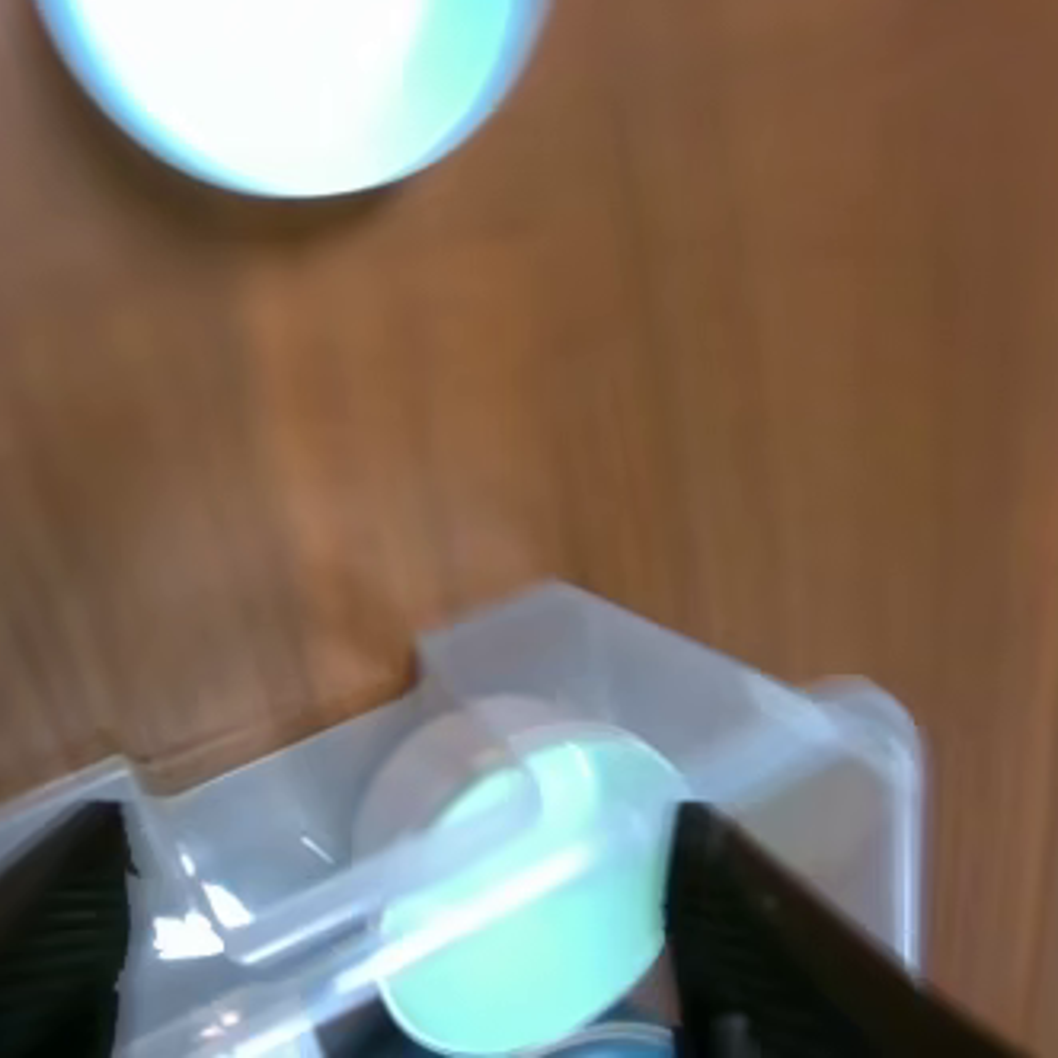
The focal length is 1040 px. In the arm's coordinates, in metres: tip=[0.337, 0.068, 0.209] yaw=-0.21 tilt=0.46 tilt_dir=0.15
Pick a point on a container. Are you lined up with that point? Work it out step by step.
Container: pixel (263, 963)
Spot straight below the gripper: (68, 386)
Gap right in the picture ≈ 0.017 m
Gap up in the picture ≈ -0.106 m
Picture right, in the arm's axes = (cos(yaw), sin(yaw)) = (cos(-0.21), sin(-0.21)) = (0.978, -0.208)
Picture up, in the arm's axes = (-sin(yaw), cos(yaw)) = (0.208, 0.978)
Move = gap right * picture right + gap up * picture up = 0.017 * (0.978, -0.208) + (-0.106) * (0.208, 0.978) = (-0.005, -0.107) m
Target = tip + move = (0.337, 0.068) + (-0.005, -0.107) = (0.332, -0.039) m
Distance to move = sqrt((-0.005)^2 + (-0.107)^2) = 0.107 m
Lined up (within 0.02 m)? 0.107 >= 0.02, so no
